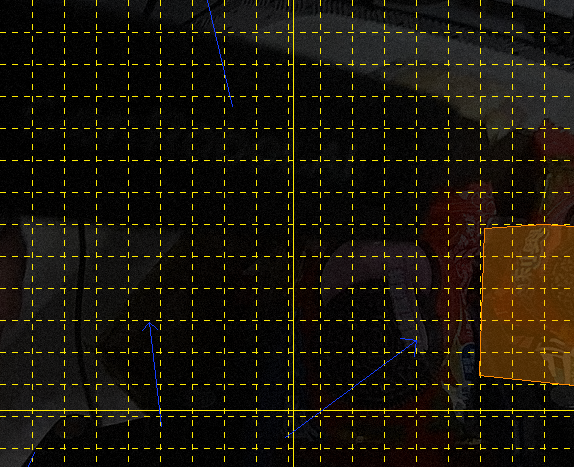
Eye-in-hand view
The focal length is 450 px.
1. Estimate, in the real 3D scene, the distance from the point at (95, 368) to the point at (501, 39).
1.588 metres
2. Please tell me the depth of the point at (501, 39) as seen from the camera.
1.350 metres
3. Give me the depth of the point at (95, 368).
0.266 metres
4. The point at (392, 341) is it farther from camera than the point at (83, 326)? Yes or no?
no
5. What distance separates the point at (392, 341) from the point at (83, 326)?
0.260 metres
